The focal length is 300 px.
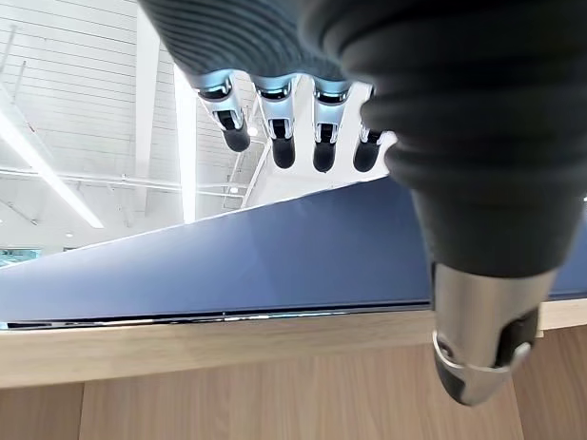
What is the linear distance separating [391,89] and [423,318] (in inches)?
4.50

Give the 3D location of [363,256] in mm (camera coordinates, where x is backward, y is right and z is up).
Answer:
(-102, 25, -13)

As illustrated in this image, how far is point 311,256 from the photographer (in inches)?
4.22

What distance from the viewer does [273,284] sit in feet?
0.355

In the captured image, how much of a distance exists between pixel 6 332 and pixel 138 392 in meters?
0.266

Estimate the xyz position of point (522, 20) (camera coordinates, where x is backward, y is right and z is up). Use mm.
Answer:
(-42, 32, 28)

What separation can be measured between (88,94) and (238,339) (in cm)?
245.1

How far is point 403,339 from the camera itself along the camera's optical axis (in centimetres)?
12.9

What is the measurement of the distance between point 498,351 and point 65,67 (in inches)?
95.10

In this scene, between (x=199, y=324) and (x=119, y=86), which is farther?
(x=119, y=86)

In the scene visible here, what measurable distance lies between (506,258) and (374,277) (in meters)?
0.044

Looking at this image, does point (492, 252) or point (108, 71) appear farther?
point (108, 71)

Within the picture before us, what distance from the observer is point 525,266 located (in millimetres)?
59

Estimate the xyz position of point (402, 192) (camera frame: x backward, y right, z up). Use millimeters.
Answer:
(-100, 37, 9)

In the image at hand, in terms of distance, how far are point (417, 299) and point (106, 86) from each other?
241.2 centimetres

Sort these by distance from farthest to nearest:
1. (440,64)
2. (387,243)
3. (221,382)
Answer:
1. (221,382)
2. (387,243)
3. (440,64)

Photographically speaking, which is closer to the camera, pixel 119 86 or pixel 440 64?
pixel 440 64

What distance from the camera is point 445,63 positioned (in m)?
0.048

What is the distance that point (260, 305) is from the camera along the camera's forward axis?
0.107 metres

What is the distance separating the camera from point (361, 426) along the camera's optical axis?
32.8 cm

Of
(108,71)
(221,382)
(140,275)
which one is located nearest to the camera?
(140,275)

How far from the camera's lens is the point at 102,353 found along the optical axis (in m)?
0.101

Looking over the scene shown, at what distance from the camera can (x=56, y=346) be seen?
0.100m
